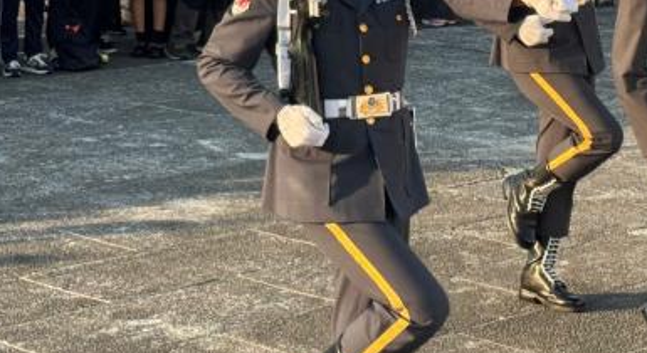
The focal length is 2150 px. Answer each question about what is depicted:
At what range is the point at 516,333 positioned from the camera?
9119mm

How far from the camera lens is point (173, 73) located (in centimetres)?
1590

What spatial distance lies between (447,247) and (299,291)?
110cm

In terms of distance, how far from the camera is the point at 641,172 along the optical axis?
12269mm

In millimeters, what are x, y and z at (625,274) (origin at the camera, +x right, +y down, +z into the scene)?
(1421, 462, 10077)

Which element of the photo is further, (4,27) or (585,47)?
(4,27)

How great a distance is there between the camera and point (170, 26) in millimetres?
16950

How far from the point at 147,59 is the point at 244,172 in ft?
14.7

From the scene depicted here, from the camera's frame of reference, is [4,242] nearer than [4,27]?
Yes

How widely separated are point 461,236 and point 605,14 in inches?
348

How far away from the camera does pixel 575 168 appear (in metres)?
9.66

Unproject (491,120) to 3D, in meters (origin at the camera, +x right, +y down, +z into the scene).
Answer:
(1.09, -0.36, 13.92)

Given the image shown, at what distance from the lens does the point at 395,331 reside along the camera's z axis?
6.59 meters

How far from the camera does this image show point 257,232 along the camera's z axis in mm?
10901

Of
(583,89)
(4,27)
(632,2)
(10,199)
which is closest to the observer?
(632,2)

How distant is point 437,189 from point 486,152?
1.08m

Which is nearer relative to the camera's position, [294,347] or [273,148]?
[273,148]

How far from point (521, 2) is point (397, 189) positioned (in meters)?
0.73

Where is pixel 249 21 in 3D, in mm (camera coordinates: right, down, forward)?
(-234, -493, 6841)

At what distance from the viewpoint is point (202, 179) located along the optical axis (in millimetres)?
12174

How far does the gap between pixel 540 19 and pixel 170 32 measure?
34.0ft

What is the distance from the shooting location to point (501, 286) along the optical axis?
9900mm

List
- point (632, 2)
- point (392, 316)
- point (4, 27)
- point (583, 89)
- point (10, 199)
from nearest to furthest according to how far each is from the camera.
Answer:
point (392, 316), point (632, 2), point (583, 89), point (10, 199), point (4, 27)
